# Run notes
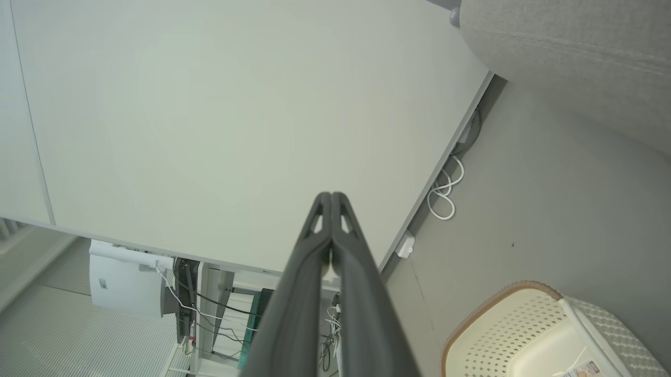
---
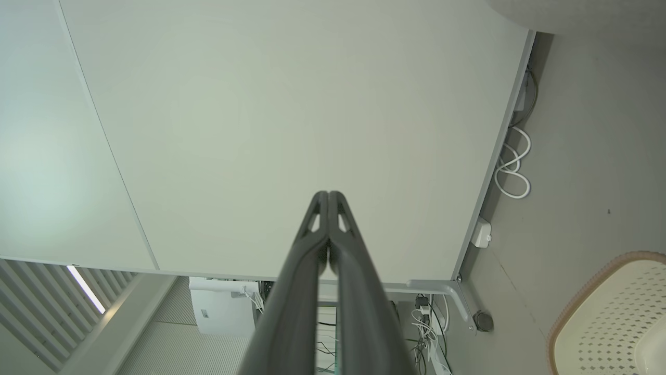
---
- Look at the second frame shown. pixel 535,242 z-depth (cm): 65.2
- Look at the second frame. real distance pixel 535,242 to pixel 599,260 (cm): 17.9
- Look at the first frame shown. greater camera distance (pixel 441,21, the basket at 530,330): pixel 441,21
